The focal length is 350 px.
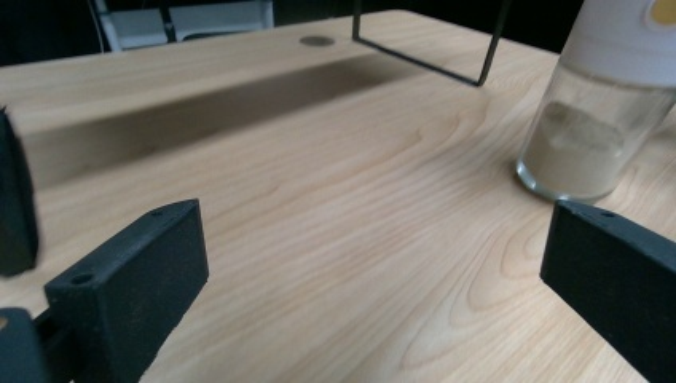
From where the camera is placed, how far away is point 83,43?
139.2cm

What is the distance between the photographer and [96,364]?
0.062 metres

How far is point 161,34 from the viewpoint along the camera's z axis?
1.373 m

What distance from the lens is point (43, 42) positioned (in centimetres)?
134.5

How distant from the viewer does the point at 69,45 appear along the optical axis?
1380mm

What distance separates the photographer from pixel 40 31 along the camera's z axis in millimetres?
1325

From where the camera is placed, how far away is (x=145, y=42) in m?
1.359
